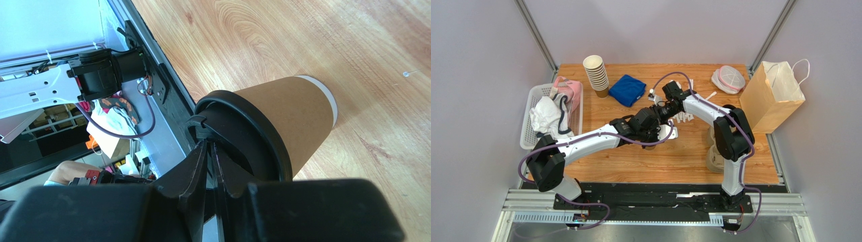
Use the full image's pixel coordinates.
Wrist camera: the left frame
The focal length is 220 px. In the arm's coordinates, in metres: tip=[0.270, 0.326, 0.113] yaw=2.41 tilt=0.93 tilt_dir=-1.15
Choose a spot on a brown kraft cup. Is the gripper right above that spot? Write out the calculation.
Brown kraft cup: at (298, 118)
Where the gripper would land: (298, 101)
Gap right in the picture ≈ 0.035 m
Gap up in the picture ≈ 0.021 m, after correcting for the viewing angle (in raw pixels, the point is below the landing spot)
Picture right, in the arm's axes = (cos(yaw), sin(yaw)) = (cos(2.41), sin(2.41)) = (-0.744, 0.668)
Picture up, in the arm's axes = (-sin(yaw), cos(yaw)) = (-0.668, -0.744)
Move = gap right × picture right + gap up × picture up = 0.035 × (-0.744, 0.668) + 0.021 × (-0.668, -0.744) = (-0.040, 0.008) m
New position = tip + move = (0.270, 0.326) + (-0.040, 0.008) = (0.230, 0.334) m
Distance to move = √((-0.040)² + 0.008²) = 0.041 m
Lined up (within 0.02 m)? 0.041 ≥ 0.02, so no
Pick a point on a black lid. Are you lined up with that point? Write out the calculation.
Black lid: at (242, 136)
Where the gripper would land: (298, 101)
Gap right in the picture ≈ 0.027 m, after correcting for the viewing angle (in raw pixels, the point is left of the landing spot)
Gap up in the picture ≈ 0.022 m, after correcting for the viewing angle (in raw pixels, the point is below the landing spot)
Picture right, in the arm's axes = (cos(yaw), sin(yaw)) = (cos(2.41), sin(2.41)) = (-0.744, 0.668)
Picture up, in the arm's axes = (-sin(yaw), cos(yaw)) = (-0.668, -0.744)
Move = gap right × picture right + gap up × picture up = 0.027 × (-0.744, 0.668) + 0.022 × (-0.668, -0.744) = (-0.035, 0.002) m
New position = tip + move = (0.270, 0.326) + (-0.035, 0.002) = (0.235, 0.328) m
Distance to move = √((-0.035)² + 0.002²) = 0.035 m
Lined up (within 0.02 m)? 0.035 ≥ 0.02, so no
